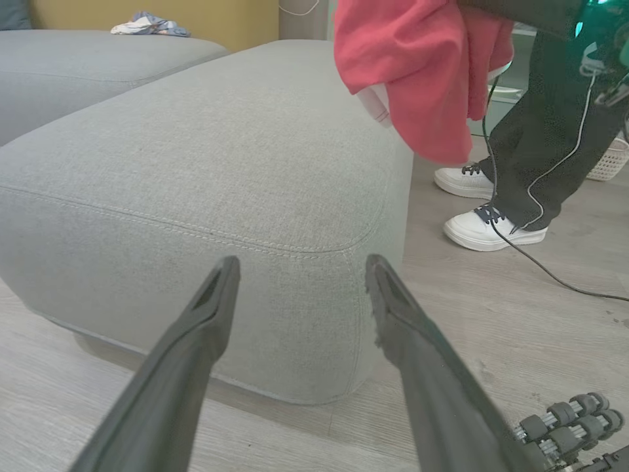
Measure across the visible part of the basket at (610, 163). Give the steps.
Actual span ≈ 15.1 cm
Opposite edges: (598, 180), (626, 143)
Apparent span = √((626 - 598)² + (180 - 143)²) = 46 px
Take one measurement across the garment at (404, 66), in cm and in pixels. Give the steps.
Actual span ≈ 10.9 cm
Opposite edges: (335, 42), (485, 95)
Apparent span = √((485 - 335)² + (95 - 42)²) = 159 px
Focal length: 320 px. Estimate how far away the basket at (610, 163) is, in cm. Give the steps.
Depth = focal length × actual span / apparent span = 320 × 15.1 / 46 = 105.0 cm
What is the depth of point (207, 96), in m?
0.503
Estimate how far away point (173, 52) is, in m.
0.895
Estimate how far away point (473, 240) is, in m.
0.806
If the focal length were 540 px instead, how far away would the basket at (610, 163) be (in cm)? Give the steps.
Depth = focal length × actual span / apparent span = 540 × 15.1 / 46 = 177.3 cm
